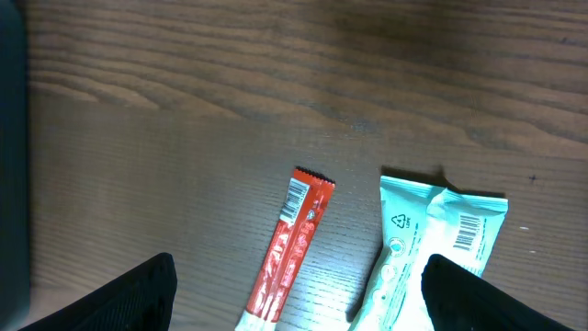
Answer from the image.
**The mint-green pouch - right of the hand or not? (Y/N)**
Y

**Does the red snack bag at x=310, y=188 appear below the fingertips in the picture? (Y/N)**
N

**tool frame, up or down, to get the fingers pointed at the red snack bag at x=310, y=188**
down

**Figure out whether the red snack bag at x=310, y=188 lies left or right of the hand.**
right

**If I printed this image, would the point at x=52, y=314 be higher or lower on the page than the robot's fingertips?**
lower

